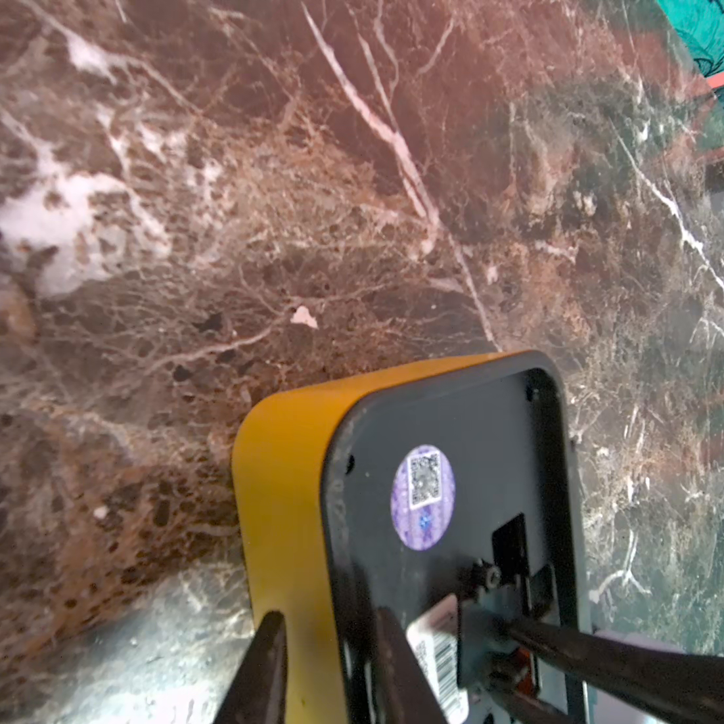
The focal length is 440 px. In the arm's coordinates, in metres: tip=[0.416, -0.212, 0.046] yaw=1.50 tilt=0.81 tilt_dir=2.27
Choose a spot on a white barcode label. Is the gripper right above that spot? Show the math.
White barcode label: at (433, 633)
Where the gripper would land: (324, 632)
Error right in the picture ~ 0.030 m
Error up in the picture ~ -0.007 m
Picture right, in the arm's axes = (cos(yaw), sin(yaw)) = (cos(1.50), sin(1.50)) = (0.071, 0.997)
Picture up, in the arm's axes = (-sin(yaw), cos(yaw)) = (-0.997, 0.071)
Move = error right * picture right + error up * picture up = 0.030 * (0.071, 0.997) + (-0.007) * (-0.997, 0.071) = (0.009, 0.029) m
New position = tip + move = (0.416, -0.212) + (0.009, 0.029) = (0.425, -0.183) m
Distance to move = sqrt(0.009**2 + 0.029**2) = 0.030 m
Lined up (within 0.02 m)? 0.030 >= 0.02, so no
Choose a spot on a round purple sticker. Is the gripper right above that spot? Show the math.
Round purple sticker: at (424, 485)
Where the gripper would land: (324, 632)
Error right in the picture ~ 0.025 m
Error up in the picture ~ 0.028 m
Picture right, in the arm's axes = (cos(yaw), sin(yaw)) = (cos(1.50), sin(1.50)) = (0.071, 0.997)
Picture up, in the arm's axes = (-sin(yaw), cos(yaw)) = (-0.997, 0.071)
Move = error right * picture right + error up * picture up = 0.025 * (0.071, 0.997) + 0.028 * (-0.997, 0.071) = (-0.026, 0.027) m
New position = tip + move = (0.416, -0.212) + (-0.026, 0.027) = (0.390, -0.185) m
Distance to move = sqrt((-0.026)**2 + 0.027**2) = 0.037 m
Lined up (within 0.02 m)? 0.037 >= 0.02, so no
